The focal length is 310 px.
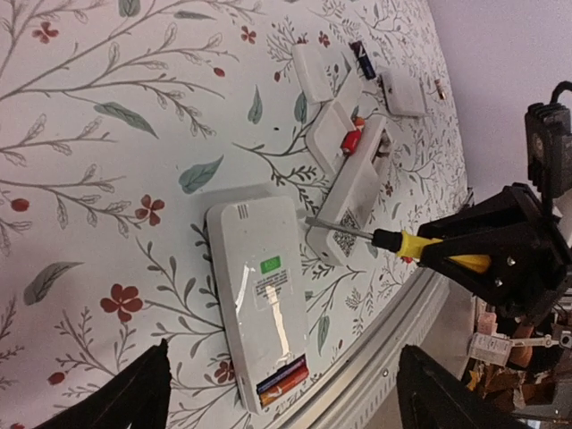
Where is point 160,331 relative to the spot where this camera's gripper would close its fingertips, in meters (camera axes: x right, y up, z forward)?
(-0.062, -0.009, 0.043)

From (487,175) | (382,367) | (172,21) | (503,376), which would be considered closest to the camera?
(172,21)

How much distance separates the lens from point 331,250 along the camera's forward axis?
8.23 inches

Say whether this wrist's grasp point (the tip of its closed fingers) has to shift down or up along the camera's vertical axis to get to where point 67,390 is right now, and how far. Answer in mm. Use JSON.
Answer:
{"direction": "down", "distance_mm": 31}

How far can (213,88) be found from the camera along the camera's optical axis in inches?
6.43

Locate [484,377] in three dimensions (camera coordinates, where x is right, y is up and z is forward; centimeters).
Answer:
(251.6, -208.9, 284.8)

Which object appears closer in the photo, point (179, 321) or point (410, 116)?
point (179, 321)

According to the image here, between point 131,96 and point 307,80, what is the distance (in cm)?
13.3

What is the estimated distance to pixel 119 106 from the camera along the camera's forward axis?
125 millimetres

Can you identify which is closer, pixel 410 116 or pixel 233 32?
pixel 233 32

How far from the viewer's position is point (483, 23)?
542mm

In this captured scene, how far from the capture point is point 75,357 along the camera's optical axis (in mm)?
105

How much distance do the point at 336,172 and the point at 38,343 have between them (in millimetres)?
227

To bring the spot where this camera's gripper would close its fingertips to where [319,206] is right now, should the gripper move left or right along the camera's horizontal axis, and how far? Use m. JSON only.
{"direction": "right", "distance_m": 0.027}

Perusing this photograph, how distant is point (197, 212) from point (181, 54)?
89mm

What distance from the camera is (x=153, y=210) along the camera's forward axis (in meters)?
0.138

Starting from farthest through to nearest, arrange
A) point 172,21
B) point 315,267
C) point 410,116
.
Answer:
1. point 410,116
2. point 315,267
3. point 172,21

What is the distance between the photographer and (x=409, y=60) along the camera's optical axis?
40.5 centimetres

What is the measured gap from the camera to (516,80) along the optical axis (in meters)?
0.539

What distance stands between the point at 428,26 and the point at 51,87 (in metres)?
0.702

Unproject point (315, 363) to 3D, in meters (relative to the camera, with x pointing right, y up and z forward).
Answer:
(0.026, -0.122, 0.223)

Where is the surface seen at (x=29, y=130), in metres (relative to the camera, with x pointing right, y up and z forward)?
(-0.107, 0.034, 0.095)

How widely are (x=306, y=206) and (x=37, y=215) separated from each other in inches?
6.63

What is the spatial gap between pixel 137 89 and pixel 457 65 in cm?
77.2

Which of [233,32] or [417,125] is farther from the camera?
[417,125]

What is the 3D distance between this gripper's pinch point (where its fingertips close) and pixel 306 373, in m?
0.117

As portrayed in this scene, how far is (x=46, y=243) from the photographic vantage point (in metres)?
0.101
